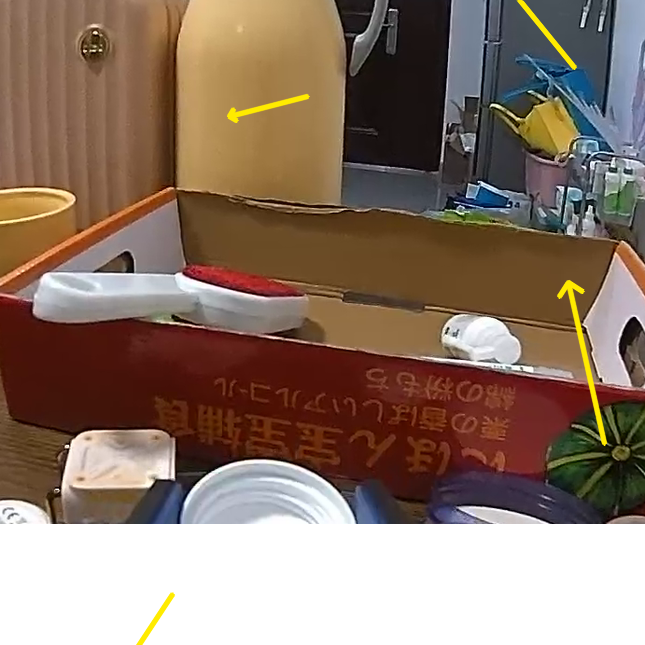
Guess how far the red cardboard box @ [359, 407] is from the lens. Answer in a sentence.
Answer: Looking through the camera, the red cardboard box @ [359, 407] is about 275 mm away.
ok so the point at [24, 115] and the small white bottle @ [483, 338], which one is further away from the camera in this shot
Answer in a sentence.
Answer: Comparing the point at [24, 115] with the small white bottle @ [483, 338], the object at greater depth is the point at [24, 115].
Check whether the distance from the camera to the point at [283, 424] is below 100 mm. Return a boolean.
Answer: false
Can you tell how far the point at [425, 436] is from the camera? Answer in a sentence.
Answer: The distance between the lens and the point at [425, 436] is 273 mm.
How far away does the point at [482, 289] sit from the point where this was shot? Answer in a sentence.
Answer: Looking through the camera, the point at [482, 289] is about 483 mm away.
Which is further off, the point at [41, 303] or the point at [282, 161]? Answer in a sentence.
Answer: Of the point at [41, 303] and the point at [282, 161], the camera is farther from the point at [282, 161].
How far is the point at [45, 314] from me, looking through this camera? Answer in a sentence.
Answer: Seen from the camera, the point at [45, 314] lies at a depth of 236 mm.
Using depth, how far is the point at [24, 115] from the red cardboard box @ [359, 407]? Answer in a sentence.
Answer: The distance of the point at [24, 115] from the red cardboard box @ [359, 407] is about 423 mm.
